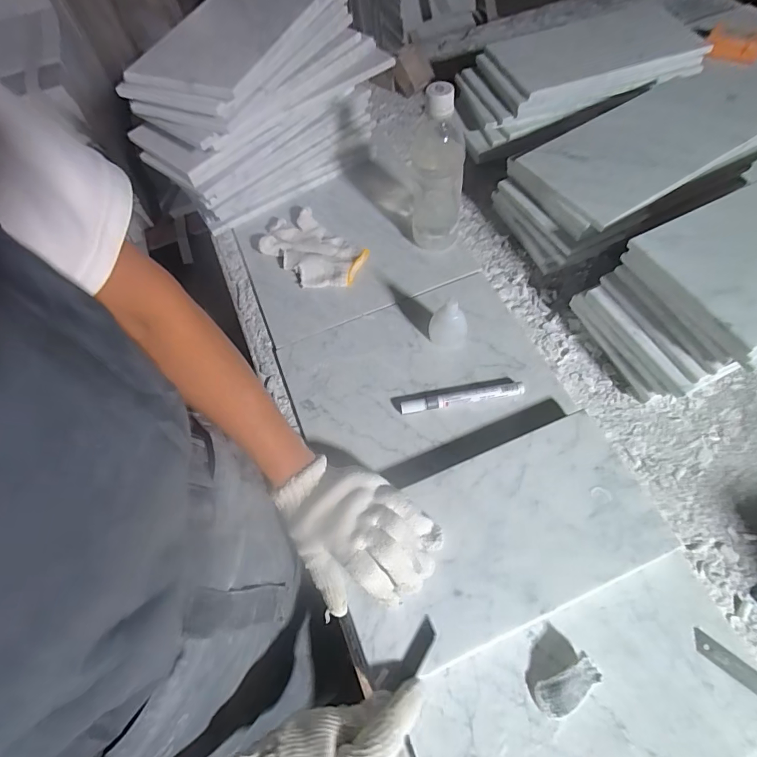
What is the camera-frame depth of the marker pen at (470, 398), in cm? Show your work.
Edge pixels: (400, 409), (524, 386)
True size parallel to the image plane ≈ 14.8 cm
Size in the image = √((524 - 400)² + (409 - 386)²) = 126 px
Focal length ≈ 420 px
Distance = focal length · true size / size in the image = 420 · 14.8 / 126 = 49.3 cm
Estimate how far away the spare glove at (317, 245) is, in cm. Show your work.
Edge pixels: (270, 222), (352, 281)
True size parallel to the image plane ≈ 15.1 cm
Size in the image = √((352 - 270)² + (281 - 222)²) = 101 px
Distance = focal length · true size / size in the image = 420 · 15.1 / 101 = 62.8 cm
